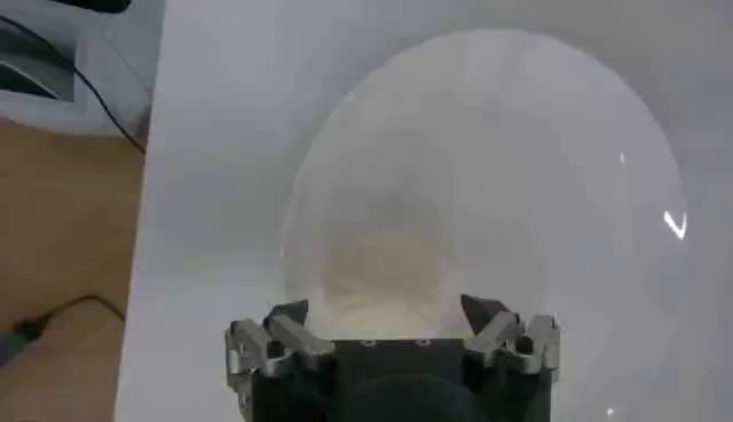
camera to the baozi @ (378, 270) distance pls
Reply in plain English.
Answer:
Roughly 26.5cm.
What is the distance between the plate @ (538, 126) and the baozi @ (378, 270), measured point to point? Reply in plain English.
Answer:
Estimated: 15.8cm.
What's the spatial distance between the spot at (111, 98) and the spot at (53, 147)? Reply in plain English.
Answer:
Close to 28.2cm.
